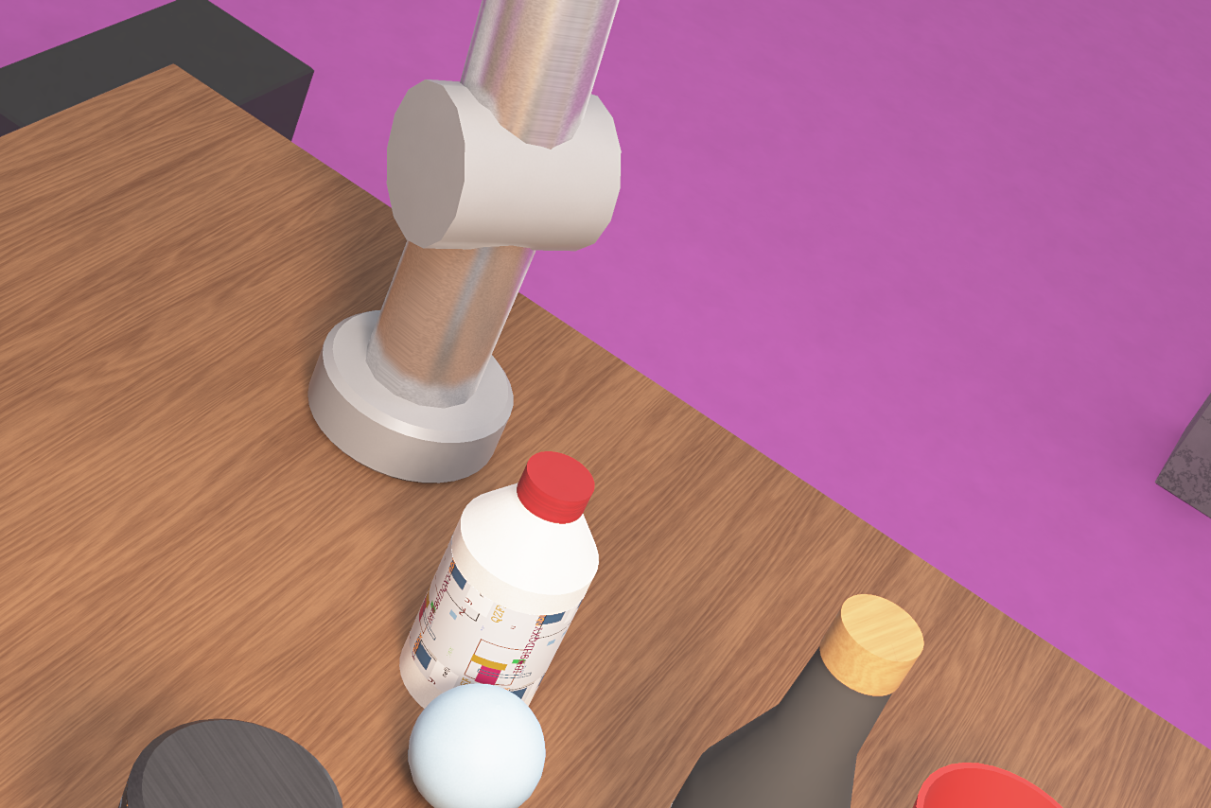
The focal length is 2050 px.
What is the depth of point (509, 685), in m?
0.884
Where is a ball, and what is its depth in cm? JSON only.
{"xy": [477, 749], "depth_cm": 82.2}
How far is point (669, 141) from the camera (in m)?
3.322
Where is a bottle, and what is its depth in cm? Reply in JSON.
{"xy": [506, 585], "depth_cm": 84.7}
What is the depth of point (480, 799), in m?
0.826
